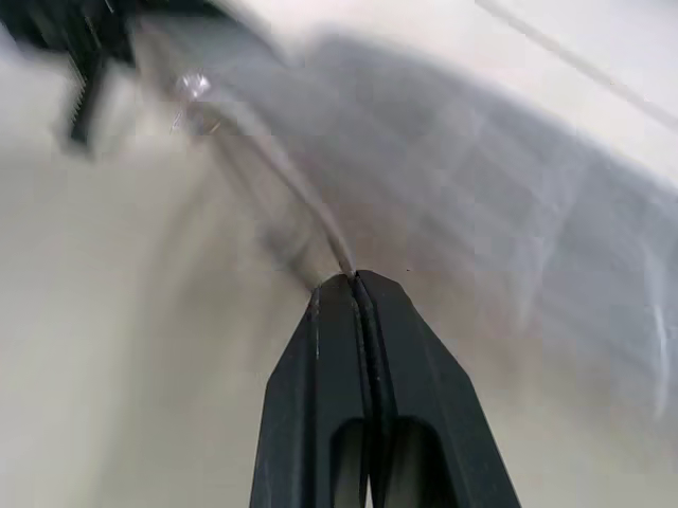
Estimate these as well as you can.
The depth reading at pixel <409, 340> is 6.8 centimetres.
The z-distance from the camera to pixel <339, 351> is 6.5 centimetres.
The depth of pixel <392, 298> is 7.8 centimetres.
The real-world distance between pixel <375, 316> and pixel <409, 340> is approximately 0.7 centimetres.
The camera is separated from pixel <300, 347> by 6.7 centimetres.
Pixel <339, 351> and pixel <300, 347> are 0.6 centimetres apart.
